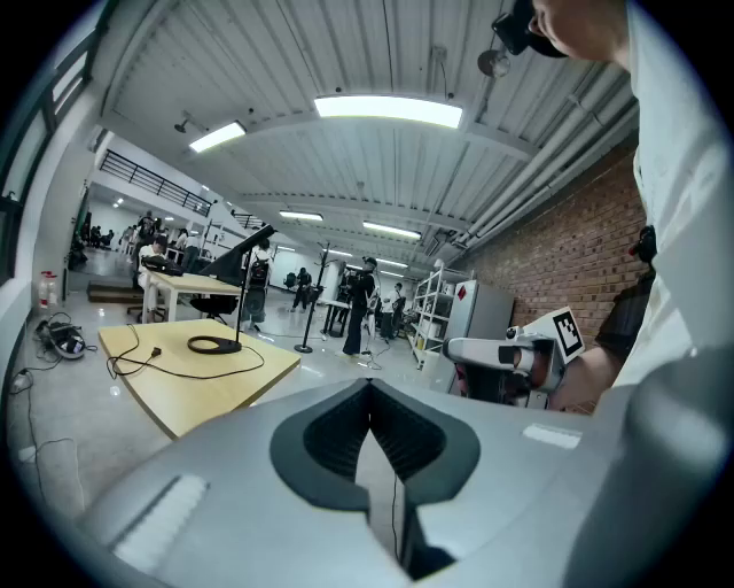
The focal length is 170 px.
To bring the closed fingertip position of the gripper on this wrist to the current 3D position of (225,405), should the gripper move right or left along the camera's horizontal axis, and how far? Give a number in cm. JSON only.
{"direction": "left", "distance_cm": 35.5}

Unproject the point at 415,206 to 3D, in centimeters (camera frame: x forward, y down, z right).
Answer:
(304.4, -164.3, 93.4)

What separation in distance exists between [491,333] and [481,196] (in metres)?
2.01

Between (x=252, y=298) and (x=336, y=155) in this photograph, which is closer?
(x=336, y=155)

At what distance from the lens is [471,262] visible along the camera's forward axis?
10.899 feet

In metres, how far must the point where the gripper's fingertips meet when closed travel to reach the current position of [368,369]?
2.79

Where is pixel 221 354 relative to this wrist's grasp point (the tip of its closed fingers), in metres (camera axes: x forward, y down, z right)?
(0.413, 0.182, -0.556)

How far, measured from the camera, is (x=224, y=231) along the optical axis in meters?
3.36

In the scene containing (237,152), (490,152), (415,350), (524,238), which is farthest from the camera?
(415,350)

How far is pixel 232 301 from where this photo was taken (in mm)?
2091

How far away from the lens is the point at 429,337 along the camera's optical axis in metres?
3.04

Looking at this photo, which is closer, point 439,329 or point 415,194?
point 415,194

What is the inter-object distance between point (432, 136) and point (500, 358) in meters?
2.29

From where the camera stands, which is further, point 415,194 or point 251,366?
point 415,194

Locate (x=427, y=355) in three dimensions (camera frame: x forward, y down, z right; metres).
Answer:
(2.842, 1.107, 1.057)

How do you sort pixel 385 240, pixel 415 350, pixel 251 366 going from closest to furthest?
pixel 251 366, pixel 415 350, pixel 385 240

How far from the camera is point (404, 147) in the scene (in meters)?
1.75

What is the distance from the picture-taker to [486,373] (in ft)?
0.60

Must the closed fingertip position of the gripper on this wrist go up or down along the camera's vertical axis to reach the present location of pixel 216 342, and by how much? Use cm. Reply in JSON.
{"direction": "down", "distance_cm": 15.7}

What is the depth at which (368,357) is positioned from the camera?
10.192 feet

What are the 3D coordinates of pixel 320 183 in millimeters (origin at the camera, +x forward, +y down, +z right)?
(2982, -2116, -895)

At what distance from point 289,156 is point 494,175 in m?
3.04

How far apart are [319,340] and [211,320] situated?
2.76 metres

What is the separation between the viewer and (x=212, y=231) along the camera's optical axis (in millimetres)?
3414

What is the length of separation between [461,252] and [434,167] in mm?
2444

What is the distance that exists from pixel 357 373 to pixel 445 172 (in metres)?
3.08

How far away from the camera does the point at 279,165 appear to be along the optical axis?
99.72 inches
